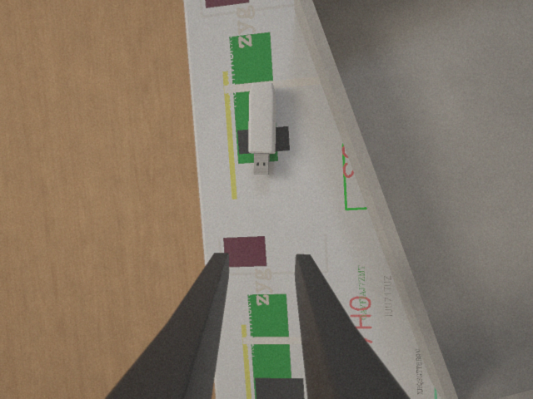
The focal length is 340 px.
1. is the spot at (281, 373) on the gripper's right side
Yes.
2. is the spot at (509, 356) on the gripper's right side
Yes.
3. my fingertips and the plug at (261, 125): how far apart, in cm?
About 8.3 centimeters from the plug at (261, 125).
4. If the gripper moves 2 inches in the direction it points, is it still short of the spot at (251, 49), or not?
Yes.
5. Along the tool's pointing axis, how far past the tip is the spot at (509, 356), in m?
0.028 meters or so.
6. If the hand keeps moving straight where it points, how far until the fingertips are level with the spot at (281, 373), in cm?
The spot at (281, 373): 4.3 centimeters.
